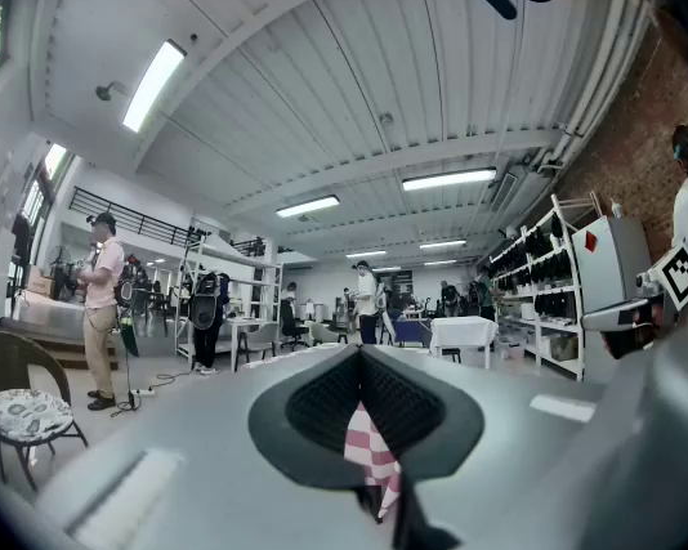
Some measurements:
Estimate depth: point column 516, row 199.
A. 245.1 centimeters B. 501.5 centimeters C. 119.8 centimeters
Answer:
A. 245.1 centimeters
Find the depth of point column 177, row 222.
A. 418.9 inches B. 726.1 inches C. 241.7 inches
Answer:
C. 241.7 inches
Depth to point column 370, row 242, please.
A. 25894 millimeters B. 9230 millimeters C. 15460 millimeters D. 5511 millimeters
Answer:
D. 5511 millimeters
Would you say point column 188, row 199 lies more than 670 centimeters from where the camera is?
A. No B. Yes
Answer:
A. No
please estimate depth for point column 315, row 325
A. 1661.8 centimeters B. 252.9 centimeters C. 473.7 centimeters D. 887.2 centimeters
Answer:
B. 252.9 centimeters
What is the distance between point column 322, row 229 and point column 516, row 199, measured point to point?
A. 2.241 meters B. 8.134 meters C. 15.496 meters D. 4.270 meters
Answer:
D. 4.270 meters
